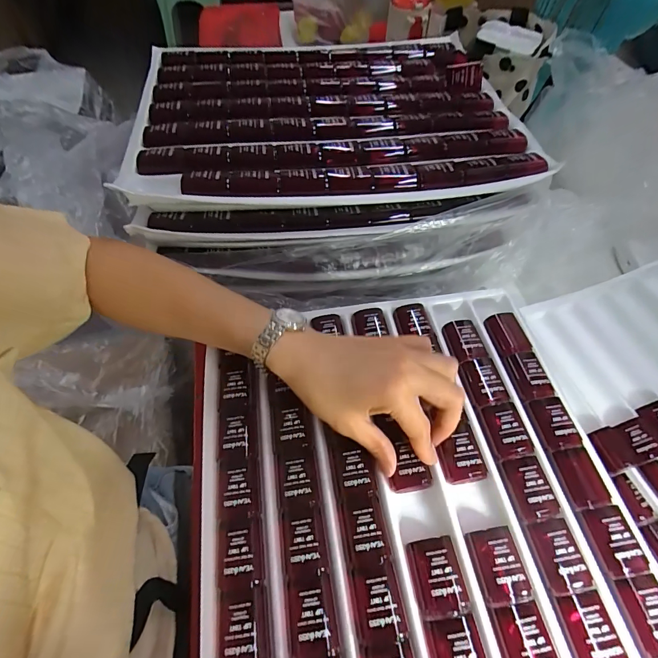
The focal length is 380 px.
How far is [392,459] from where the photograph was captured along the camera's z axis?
27.3 cm

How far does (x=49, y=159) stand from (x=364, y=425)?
0.48 metres

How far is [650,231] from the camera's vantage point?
52.8 cm

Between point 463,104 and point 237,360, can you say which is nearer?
point 237,360

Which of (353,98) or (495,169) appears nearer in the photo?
(495,169)

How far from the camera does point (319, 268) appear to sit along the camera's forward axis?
1.311 feet

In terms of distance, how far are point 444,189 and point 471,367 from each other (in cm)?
15.8

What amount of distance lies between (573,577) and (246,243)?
14.11 inches

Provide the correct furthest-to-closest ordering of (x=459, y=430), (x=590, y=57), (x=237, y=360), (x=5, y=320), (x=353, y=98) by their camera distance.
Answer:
(x=590, y=57) > (x=353, y=98) > (x=237, y=360) > (x=459, y=430) > (x=5, y=320)

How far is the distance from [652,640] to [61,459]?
411mm

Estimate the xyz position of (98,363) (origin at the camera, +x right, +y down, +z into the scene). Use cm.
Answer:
(-46.4, 6.9, 76.8)

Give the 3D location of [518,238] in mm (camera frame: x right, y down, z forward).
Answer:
(191, -92, 385)

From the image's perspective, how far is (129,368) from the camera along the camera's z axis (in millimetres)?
765

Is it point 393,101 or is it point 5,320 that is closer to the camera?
point 5,320

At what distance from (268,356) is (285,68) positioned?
37.5 centimetres

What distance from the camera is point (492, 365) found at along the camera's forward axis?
332 millimetres

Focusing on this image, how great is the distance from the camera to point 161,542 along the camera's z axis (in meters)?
0.35

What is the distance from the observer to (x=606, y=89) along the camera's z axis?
1.516ft

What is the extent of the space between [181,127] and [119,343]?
0.58 meters

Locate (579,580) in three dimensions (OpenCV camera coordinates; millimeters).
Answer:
(161, 161, 245)

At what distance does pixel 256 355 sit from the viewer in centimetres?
26.5

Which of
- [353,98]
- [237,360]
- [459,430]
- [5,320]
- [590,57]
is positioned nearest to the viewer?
[5,320]

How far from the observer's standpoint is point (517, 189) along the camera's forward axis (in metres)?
0.34
